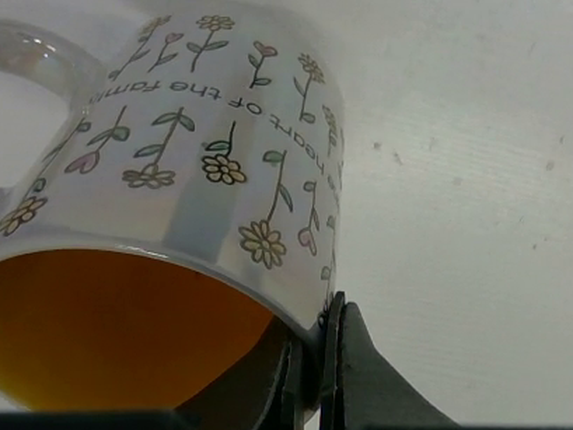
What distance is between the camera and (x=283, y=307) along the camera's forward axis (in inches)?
4.42

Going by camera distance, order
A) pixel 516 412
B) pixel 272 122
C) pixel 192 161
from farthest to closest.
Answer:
1. pixel 516 412
2. pixel 272 122
3. pixel 192 161

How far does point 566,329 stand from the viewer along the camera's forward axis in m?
0.297

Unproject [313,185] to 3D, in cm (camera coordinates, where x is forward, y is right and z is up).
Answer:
(14.3, 0.7, 0.8)

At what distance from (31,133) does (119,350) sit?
0.156 meters

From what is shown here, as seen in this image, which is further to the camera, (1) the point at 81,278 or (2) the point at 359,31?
(2) the point at 359,31

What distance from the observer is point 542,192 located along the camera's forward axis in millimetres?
260

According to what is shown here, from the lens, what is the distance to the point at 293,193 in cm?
13.3

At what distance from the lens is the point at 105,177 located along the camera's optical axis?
117mm

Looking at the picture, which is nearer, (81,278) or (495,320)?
(81,278)

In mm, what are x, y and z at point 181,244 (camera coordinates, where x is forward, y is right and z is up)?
(106, -20, -6)

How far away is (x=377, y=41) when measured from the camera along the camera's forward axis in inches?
9.24

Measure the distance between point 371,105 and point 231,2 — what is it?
2.87 inches

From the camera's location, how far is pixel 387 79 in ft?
0.793

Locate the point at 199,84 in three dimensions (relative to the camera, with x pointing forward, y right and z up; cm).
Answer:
(14.4, -2.2, 3.3)

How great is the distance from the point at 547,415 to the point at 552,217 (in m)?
0.147

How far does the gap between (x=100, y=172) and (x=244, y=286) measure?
39 mm

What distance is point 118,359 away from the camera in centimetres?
14.8

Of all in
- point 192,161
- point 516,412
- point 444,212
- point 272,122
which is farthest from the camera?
point 516,412

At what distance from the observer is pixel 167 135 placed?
5.01 inches

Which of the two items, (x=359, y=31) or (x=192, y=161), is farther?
(x=359, y=31)

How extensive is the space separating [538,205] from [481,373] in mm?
115

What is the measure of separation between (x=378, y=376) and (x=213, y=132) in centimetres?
7.1
